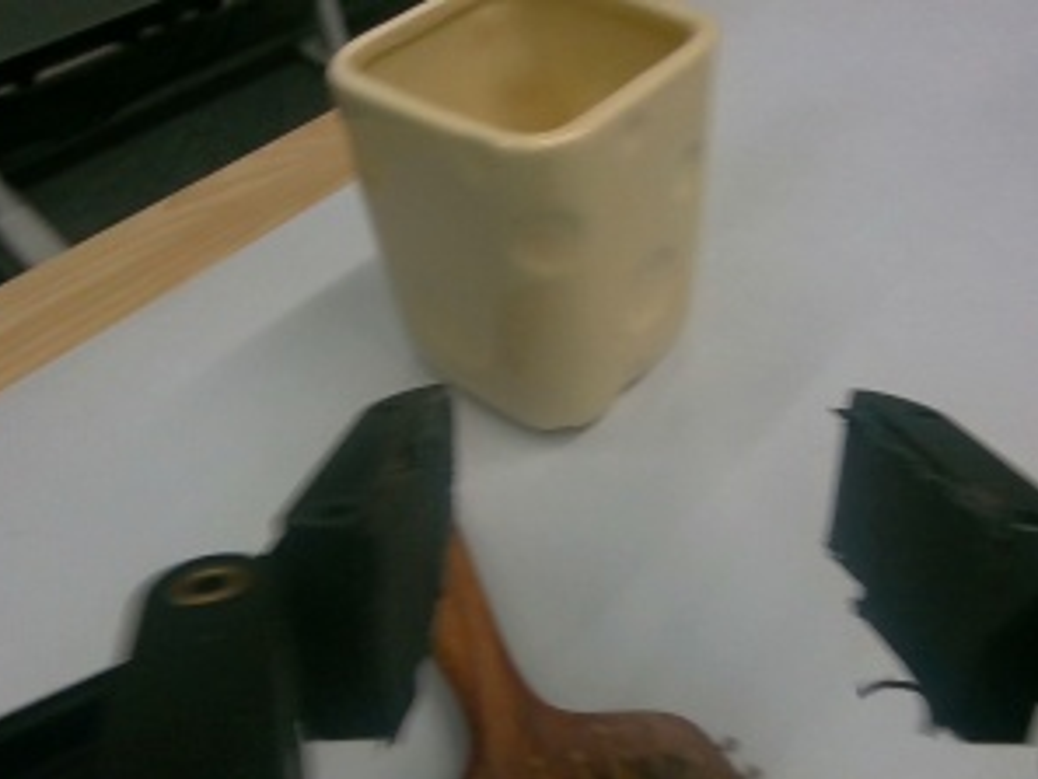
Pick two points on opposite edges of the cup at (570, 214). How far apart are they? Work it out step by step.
Physical size ≈ 9.6 cm
Endpoints: (372, 214), (697, 214)
Size in pixels = 697 - 372 = 325 px
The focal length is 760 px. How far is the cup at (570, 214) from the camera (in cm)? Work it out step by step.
Distance = focal length × physical size / size in pixels = 760 × 9.6 / 325 = 22.4 cm
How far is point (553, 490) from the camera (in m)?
0.244
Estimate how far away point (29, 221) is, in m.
1.334
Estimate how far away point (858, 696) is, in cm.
19.9
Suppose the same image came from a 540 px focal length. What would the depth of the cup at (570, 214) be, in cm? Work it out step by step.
Distance = focal length × physical size / size in pixels = 540 × 9.6 / 325 = 16.0 cm
